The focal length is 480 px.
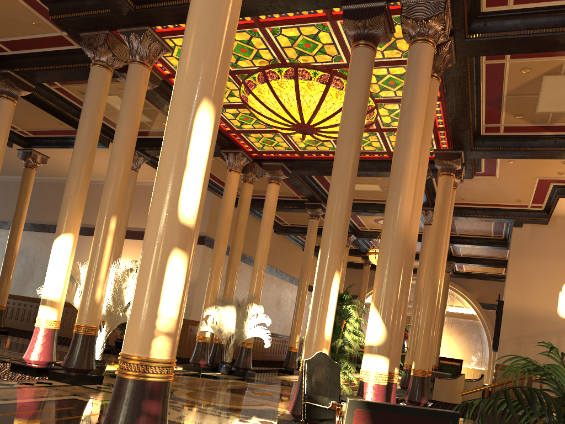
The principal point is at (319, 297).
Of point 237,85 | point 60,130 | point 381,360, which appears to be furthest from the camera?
point 60,130

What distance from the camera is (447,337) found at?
2692cm

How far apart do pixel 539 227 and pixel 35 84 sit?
48.6ft

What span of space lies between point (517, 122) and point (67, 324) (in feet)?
55.3

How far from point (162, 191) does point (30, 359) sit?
6.05 meters

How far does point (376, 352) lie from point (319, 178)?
32.5ft

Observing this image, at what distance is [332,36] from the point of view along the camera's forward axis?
7.91 meters

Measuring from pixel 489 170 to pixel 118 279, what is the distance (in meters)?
9.34

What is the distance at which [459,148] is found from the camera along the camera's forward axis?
10.7 meters

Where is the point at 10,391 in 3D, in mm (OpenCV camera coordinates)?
(-3932, 1199, 6109)

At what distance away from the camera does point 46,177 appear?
782 inches

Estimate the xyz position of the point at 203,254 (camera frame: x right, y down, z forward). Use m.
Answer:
(-4.16, -1.54, 17.07)

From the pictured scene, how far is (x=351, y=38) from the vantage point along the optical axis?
6924 millimetres

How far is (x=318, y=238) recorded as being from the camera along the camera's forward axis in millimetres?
23558

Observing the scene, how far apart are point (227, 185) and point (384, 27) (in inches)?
275

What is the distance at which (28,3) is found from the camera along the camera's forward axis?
27.1 feet

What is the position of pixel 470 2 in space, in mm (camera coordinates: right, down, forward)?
(2028, -4082, 6641)

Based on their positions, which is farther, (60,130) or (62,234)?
(60,130)

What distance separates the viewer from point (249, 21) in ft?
25.8

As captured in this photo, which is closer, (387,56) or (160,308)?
(160,308)

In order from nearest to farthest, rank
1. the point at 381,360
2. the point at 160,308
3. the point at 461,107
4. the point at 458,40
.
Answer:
the point at 160,308, the point at 381,360, the point at 458,40, the point at 461,107

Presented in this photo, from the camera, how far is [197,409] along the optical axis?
6757 mm

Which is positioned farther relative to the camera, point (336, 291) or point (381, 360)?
point (336, 291)
